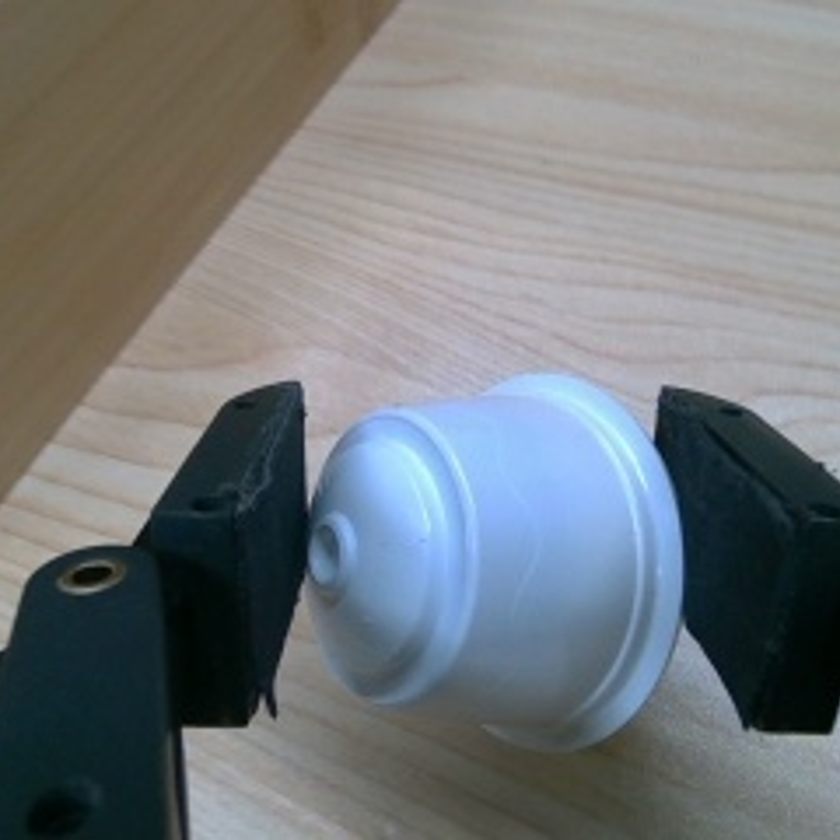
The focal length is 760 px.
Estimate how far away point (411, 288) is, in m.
0.18
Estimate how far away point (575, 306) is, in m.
0.17
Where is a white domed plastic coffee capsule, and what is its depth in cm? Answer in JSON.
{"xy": [495, 551], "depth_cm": 7.4}
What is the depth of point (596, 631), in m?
0.08
